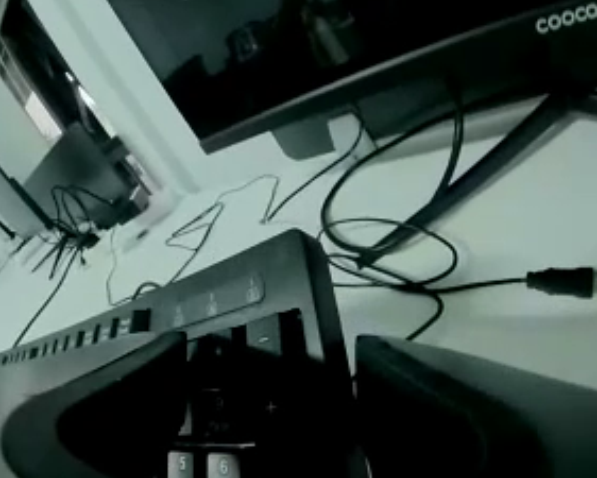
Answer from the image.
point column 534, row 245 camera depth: 17.6 centimetres
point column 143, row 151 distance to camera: 66.8 centimetres
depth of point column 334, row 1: 16.5 centimetres
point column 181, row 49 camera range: 23.2 centimetres
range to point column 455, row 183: 22.6 centimetres
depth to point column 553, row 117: 21.3 centimetres
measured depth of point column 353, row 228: 28.0 centimetres
